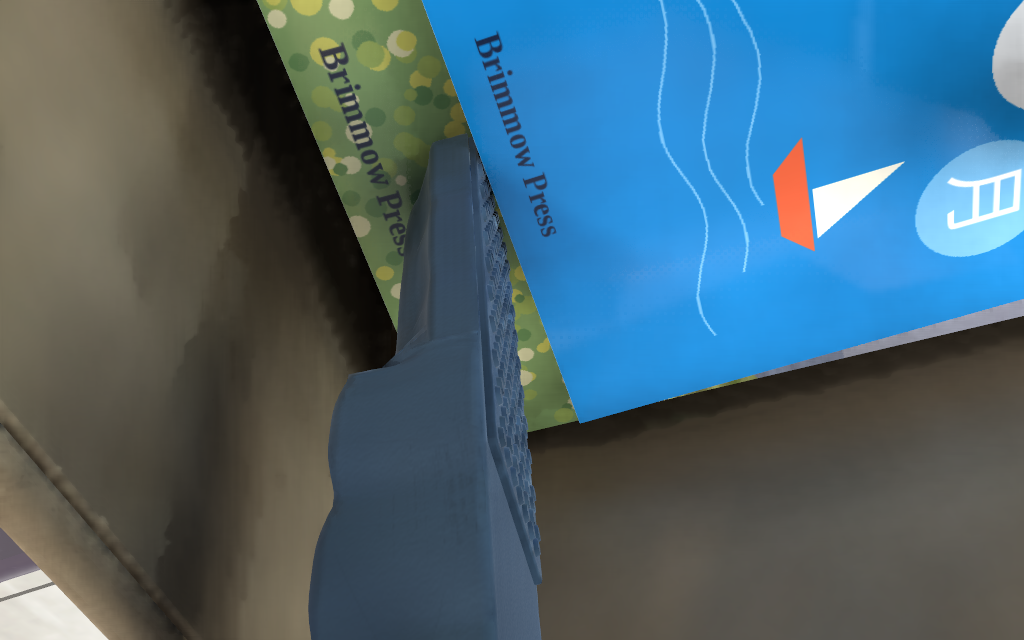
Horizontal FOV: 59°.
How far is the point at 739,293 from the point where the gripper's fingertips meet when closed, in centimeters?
6.1

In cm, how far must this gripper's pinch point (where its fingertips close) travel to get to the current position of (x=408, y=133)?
2.5

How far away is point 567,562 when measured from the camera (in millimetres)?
223

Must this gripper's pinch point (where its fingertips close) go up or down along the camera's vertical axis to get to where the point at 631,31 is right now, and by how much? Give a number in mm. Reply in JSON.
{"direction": "up", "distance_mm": 27}

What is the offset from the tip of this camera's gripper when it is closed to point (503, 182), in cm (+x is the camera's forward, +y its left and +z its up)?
(-1.5, -0.2, 0.2)

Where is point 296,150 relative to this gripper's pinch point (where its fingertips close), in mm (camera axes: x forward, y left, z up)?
(45, 55, 20)

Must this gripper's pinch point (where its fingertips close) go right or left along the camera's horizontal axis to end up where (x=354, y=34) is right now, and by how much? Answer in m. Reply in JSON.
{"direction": "left", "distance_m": 0.027}

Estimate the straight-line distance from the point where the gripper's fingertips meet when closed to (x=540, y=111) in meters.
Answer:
0.03

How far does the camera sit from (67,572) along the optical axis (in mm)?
111

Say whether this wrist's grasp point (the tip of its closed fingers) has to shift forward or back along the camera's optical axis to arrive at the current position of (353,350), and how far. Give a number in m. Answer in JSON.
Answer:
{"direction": "forward", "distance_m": 0.053}

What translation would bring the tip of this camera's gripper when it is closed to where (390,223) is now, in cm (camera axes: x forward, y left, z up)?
(0.2, 2.4, -0.5)

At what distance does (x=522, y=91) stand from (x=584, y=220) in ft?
0.11

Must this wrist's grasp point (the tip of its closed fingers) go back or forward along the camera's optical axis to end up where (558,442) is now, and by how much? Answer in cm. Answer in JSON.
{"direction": "forward", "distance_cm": 5.2}

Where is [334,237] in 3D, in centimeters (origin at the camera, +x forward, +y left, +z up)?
(26.4, 5.2, 2.4)

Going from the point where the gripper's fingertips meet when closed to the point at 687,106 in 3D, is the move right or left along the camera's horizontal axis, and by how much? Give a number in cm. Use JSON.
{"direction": "right", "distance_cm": 3.9}

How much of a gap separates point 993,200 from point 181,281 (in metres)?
0.17

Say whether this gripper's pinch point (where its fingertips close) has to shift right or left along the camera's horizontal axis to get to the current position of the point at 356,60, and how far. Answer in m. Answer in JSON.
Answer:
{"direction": "left", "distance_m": 0.027}

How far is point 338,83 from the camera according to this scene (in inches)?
7.17

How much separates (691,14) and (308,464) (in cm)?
12.0

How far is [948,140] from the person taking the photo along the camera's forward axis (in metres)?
0.19
